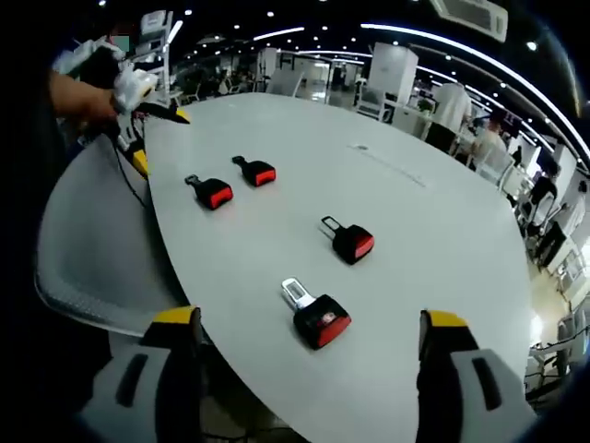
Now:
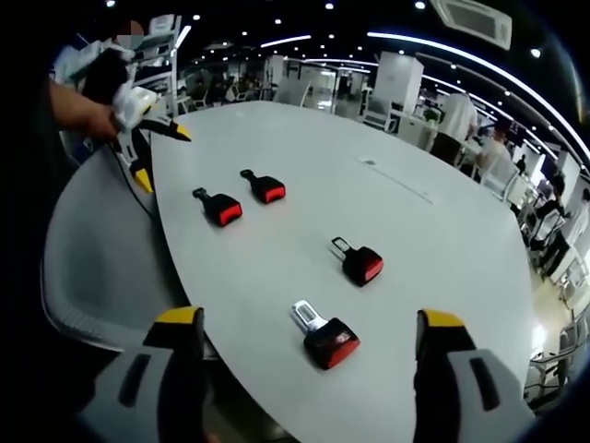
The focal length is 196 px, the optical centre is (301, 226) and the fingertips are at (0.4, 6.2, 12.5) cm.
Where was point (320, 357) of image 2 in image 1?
[310, 336]
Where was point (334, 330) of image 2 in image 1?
[322, 308]
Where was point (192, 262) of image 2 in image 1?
[183, 245]
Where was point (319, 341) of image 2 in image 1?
[309, 318]
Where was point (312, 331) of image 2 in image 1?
[300, 309]
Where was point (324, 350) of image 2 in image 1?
[314, 328]
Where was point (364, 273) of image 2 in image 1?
[354, 251]
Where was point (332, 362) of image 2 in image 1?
[322, 341]
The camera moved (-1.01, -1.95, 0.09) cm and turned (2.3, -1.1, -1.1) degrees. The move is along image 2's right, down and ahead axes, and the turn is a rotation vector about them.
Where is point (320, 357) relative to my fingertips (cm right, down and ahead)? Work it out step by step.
Match in image 1: (310, 336)
Lens distortion: too large to triangulate
Depth by eye: about 17.4 cm
Right of the camera: about 2.0 cm
Down from the camera: about 13.9 cm
From the fingertips = (right, down, depth) - fingertips = (2.0, 13.9, 17.4) - (0.4, 6.2, 12.5) = (1.6, 7.7, 4.9) cm
Would the fingertips close on that exact spot? no
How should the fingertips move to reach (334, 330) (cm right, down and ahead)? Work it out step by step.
Match in image 1: (322, 308)
Lens distortion: too large to triangulate
Depth by eye: about 19.0 cm
Right of the camera: about 3.6 cm
Down from the camera: about 11.3 cm
From the fingertips = (right, down, depth) - fingertips = (3.6, 11.3, 19.0) - (0.4, 6.2, 12.5) = (3.2, 5.1, 6.5) cm
Would the fingertips close on that exact spot? no
